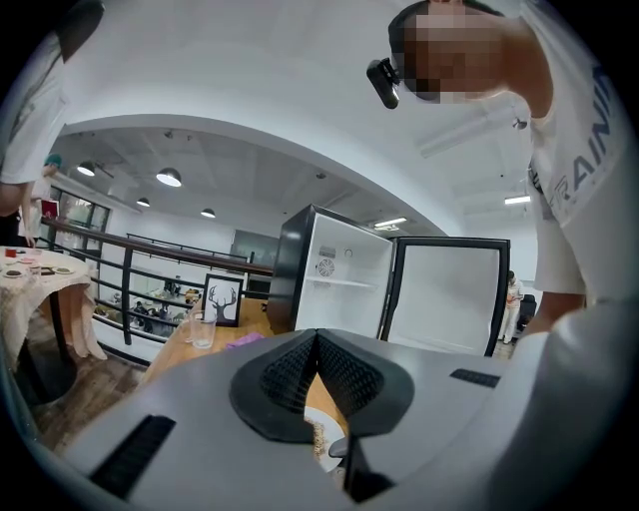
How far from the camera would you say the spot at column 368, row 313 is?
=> 62.6 centimeters
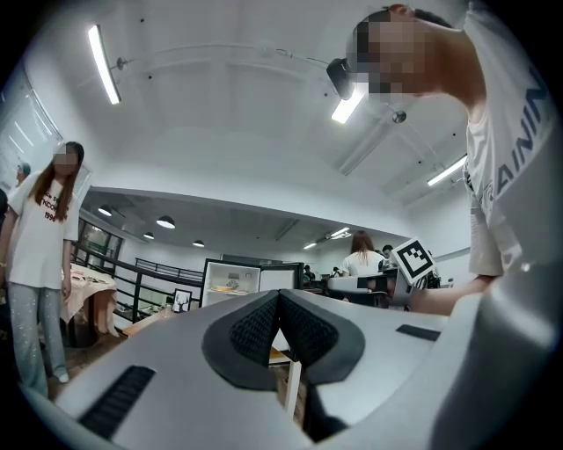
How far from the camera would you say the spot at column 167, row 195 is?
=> 173.0 centimeters
